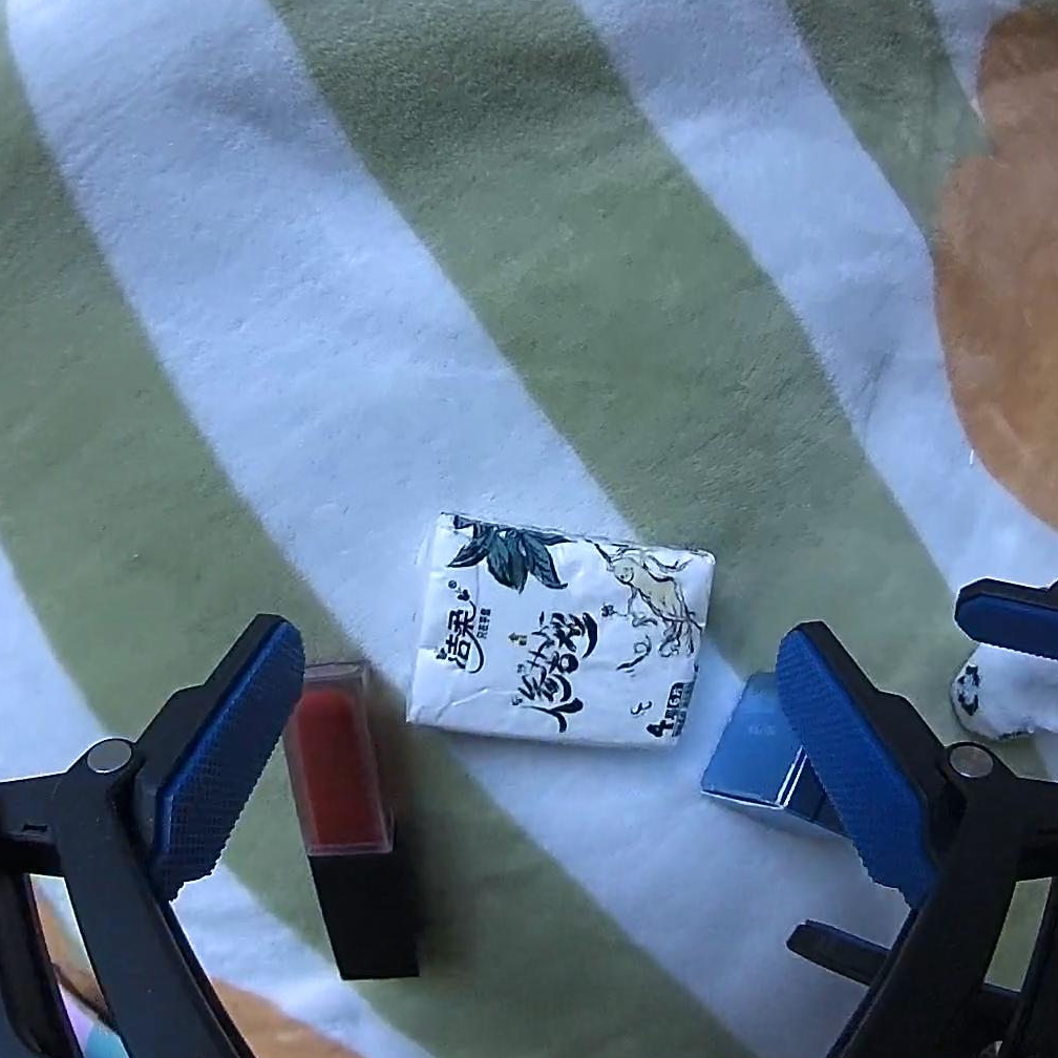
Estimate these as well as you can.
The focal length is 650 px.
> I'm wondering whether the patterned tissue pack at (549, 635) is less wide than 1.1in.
No.
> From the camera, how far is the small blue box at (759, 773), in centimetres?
13.4cm.
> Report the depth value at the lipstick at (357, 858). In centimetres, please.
12.4cm.
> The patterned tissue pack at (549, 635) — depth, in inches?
5.4in.
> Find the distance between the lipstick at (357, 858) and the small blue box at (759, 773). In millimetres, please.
96mm.
